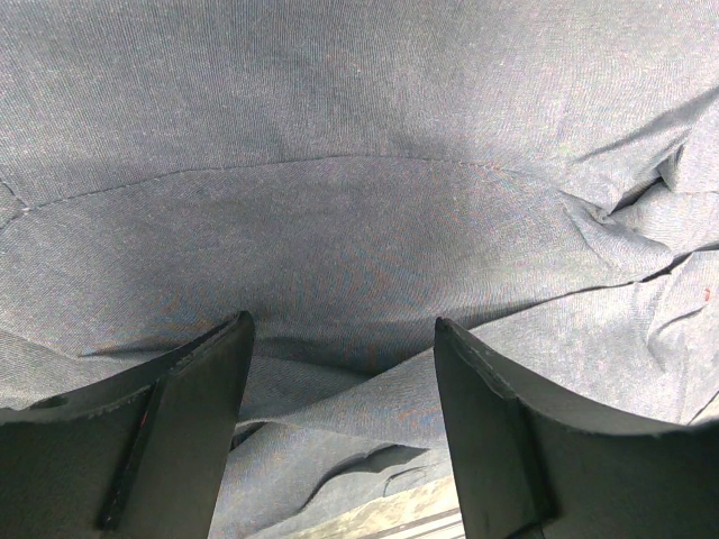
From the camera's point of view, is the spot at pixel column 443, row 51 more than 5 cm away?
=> Yes
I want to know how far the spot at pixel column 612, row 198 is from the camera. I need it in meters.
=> 0.173 m
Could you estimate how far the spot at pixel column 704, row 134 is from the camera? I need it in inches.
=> 6.8 in
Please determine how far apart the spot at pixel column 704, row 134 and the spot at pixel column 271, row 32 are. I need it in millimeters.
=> 173 mm
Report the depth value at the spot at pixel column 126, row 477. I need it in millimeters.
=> 71 mm
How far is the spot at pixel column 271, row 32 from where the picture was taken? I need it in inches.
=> 4.1 in
